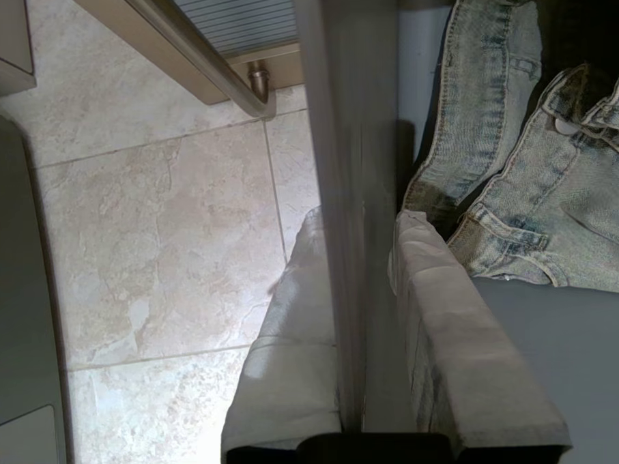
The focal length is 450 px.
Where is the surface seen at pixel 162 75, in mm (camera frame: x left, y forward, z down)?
(253, 778, -270)

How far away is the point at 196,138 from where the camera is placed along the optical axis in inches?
29.61

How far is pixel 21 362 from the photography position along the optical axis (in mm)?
678

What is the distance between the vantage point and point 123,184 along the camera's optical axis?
77.2cm

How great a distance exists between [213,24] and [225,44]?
0.046 meters

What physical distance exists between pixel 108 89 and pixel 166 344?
45.3 cm

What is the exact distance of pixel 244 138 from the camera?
73.5cm

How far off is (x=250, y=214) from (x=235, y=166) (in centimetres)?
8.4

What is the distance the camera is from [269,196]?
0.713 meters

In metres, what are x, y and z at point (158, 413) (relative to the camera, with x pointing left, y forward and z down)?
(0.248, 0.731, 0.299)

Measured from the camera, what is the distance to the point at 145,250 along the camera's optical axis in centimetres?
75.4

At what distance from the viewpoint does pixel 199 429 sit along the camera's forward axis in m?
0.714

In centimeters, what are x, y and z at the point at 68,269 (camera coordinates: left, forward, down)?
(41.8, 78.2, 6.5)

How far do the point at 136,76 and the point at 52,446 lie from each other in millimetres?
621

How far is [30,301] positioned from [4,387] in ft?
0.450

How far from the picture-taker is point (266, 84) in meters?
0.683

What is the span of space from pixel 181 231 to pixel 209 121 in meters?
0.191

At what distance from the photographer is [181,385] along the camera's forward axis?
0.725m
